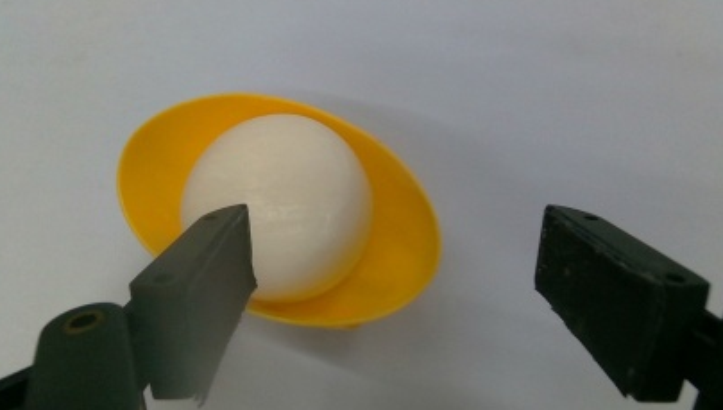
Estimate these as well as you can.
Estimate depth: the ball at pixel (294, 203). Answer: 12.5cm
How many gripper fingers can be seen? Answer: Two
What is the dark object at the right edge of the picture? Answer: A gripper finger
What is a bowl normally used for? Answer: A bowl is normally used for holding food or other small items.
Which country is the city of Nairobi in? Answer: Nairobi is in Kenya.
